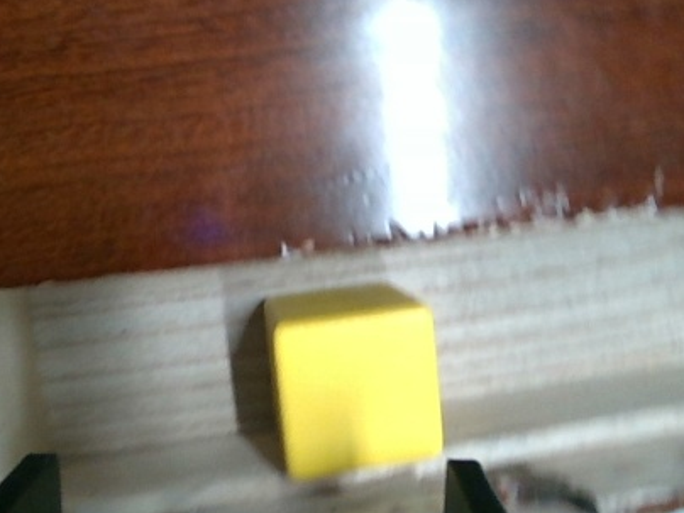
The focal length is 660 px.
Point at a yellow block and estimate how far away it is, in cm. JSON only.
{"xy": [353, 347], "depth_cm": 19.9}
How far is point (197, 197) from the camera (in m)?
0.152
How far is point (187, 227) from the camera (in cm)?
15.2
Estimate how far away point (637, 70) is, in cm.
16.3
